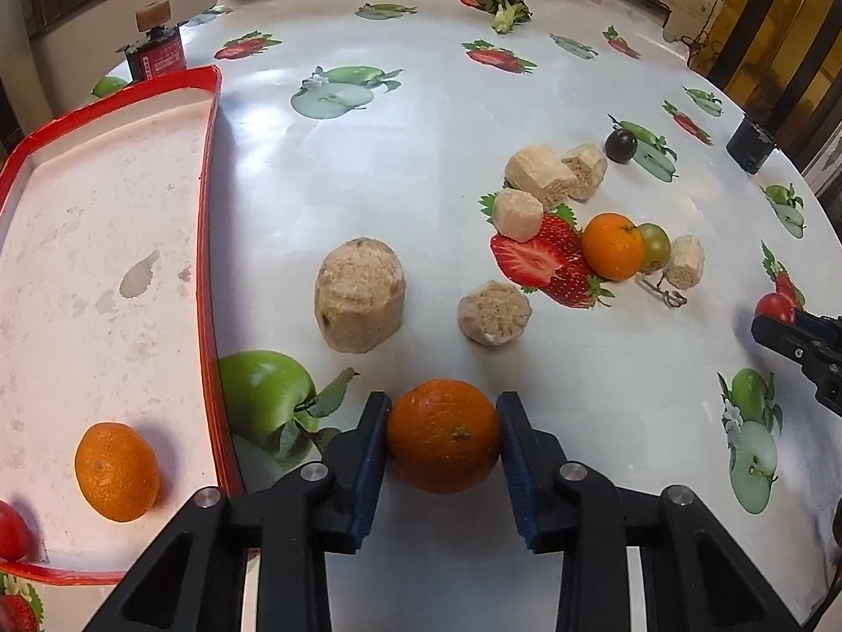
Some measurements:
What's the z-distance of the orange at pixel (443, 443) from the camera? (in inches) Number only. 3.8
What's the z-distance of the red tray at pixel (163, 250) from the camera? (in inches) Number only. 5.5
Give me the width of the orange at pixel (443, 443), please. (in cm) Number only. 3.3
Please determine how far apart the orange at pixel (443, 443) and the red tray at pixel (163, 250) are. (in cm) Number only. 15.8
